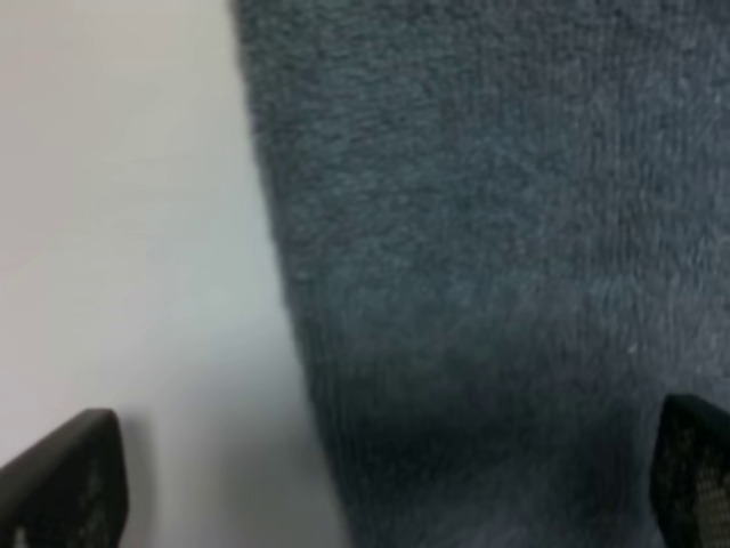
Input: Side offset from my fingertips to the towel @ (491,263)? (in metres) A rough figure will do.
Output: 0.02 to the right
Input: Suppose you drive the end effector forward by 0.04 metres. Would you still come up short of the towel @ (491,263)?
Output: No
